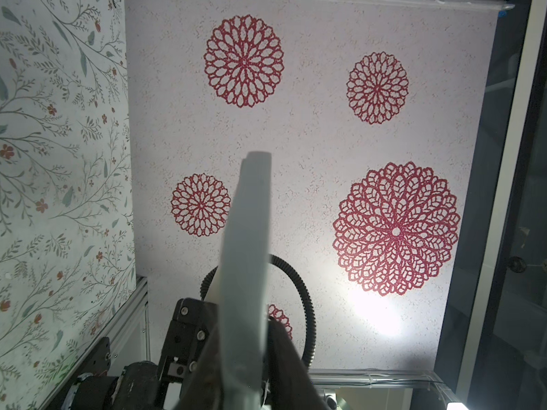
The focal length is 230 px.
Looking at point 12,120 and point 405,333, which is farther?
point 405,333

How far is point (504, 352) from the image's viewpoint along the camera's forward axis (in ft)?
6.562

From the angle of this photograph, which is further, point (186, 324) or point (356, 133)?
point (356, 133)

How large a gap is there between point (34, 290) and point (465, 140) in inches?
39.53

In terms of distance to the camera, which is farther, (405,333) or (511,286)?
(511,286)

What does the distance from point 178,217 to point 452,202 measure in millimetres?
807

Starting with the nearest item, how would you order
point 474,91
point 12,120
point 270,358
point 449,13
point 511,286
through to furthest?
point 270,358
point 12,120
point 449,13
point 474,91
point 511,286

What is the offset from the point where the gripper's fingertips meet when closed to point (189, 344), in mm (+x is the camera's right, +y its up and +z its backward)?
(-66, -69, -110)

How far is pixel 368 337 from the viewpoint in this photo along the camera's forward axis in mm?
785

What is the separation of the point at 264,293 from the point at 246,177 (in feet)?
0.117

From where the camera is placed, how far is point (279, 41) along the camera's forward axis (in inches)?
23.67

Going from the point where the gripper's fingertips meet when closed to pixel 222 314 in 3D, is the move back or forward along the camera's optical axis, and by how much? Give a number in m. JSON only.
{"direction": "back", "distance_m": 0.031}

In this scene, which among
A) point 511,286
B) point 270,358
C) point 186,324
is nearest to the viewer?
point 270,358

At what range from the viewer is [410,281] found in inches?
30.29

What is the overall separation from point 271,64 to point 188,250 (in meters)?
0.535

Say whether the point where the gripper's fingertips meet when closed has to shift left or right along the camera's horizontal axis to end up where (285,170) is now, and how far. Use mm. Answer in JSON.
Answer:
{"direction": "right", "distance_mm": 40}

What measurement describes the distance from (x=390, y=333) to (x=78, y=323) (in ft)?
2.795

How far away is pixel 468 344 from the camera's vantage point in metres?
1.976

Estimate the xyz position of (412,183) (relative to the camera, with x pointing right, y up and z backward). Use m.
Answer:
(0.398, 0.059, -0.716)

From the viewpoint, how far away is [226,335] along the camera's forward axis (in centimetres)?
6.3

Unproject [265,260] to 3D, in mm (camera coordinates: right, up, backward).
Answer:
(-3, -14, -63)

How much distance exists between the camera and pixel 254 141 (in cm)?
63.3

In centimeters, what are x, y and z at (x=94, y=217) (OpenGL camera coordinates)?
(-33.4, -2.2, -39.6)

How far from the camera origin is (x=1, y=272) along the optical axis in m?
0.229

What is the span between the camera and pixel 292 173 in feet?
2.173

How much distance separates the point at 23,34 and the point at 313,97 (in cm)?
57.1

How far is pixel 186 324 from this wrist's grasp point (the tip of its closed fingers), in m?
0.144
